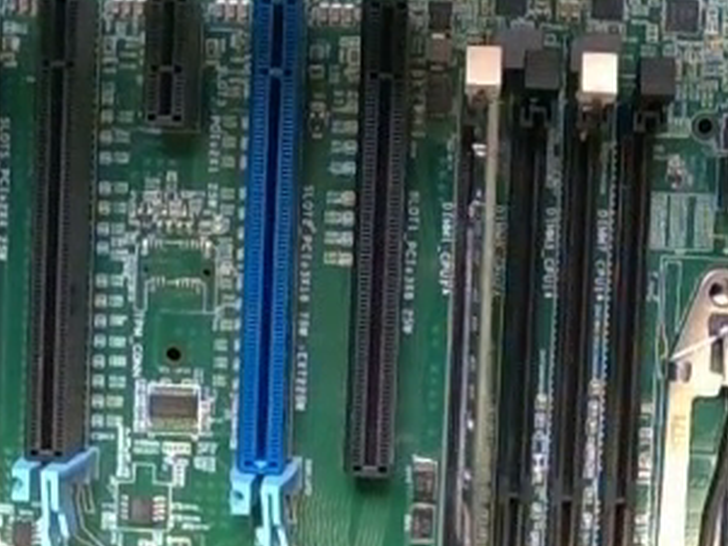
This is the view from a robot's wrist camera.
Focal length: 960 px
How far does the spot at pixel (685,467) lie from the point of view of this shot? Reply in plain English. The z-distance from the camera to the spot at pixel (685,467) is 0.187 m.
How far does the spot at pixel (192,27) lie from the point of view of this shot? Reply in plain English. The z-distance from the camera to the spot at pixel (192,27) is 0.179 m.
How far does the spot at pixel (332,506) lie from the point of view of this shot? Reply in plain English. The z-distance from the camera to the spot at pixel (332,506) is 0.191 m.
